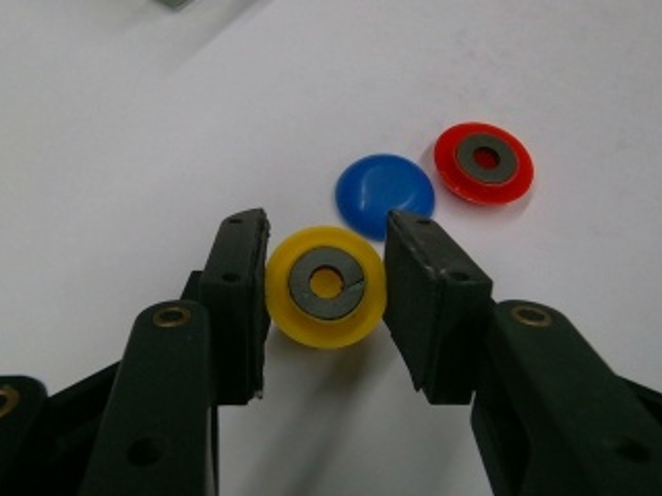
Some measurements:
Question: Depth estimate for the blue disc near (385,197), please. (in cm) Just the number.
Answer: 13.1

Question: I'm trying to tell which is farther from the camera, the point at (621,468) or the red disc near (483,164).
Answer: red disc near (483,164)

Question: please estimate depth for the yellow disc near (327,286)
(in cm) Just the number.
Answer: 9.6

